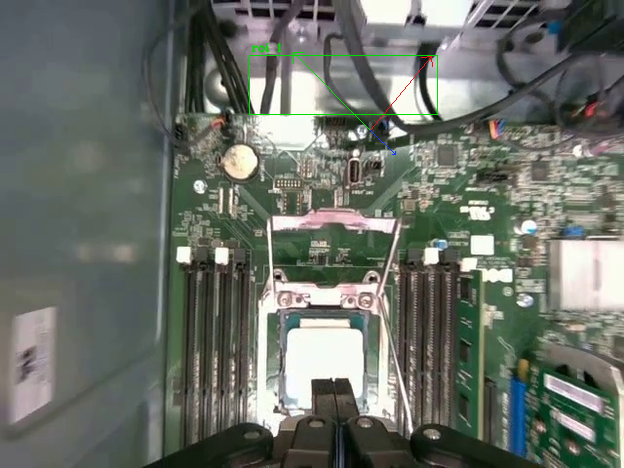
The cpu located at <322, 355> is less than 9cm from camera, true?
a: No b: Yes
a
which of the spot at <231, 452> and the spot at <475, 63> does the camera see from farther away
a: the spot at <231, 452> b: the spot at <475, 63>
b
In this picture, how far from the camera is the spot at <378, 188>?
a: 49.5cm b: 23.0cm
b
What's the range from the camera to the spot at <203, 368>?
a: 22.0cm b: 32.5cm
a
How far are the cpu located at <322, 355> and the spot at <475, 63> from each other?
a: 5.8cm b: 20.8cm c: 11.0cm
b
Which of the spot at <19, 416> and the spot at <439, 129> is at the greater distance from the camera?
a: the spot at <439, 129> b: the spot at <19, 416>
a
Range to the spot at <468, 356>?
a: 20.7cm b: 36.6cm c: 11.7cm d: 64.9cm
a
